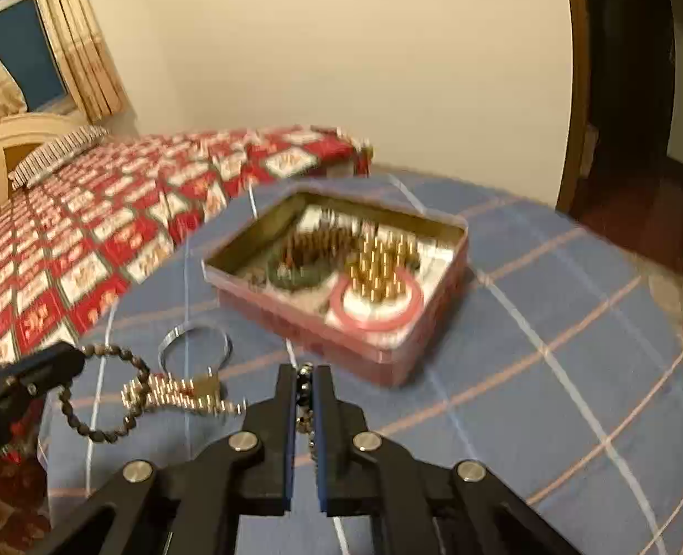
Is the surface at [203, 9] set back farther from the camera than the open pink tin seen at [365, 345]? Write 1 for yes and 0 for no.

1

Estimate, in the real 3D scene, the distance from the open pink tin seen at [365, 345] to the blue plaid cloth seen at [558, 356]. In mm, please. A rough figure will do.

156

What's the camera's distance to the blue plaid cloth seen at [558, 356], in mm? A rough figure will do.

217

what is distance of the surface at [331, 437] to the camera
In mm, please. A rough figure will do.

78

So how far away from us is the surface at [475, 264] in this picture, in mm? A rough figure will do.

304

I want the one farther from the camera, the surface at [303, 98] or the surface at [41, 327].

surface at [303, 98]

Looking at this photo, would you say the surface at [545, 208] is nearer to the camera than the surface at [175, 487]? Write 1 for yes and 0 for no.

0

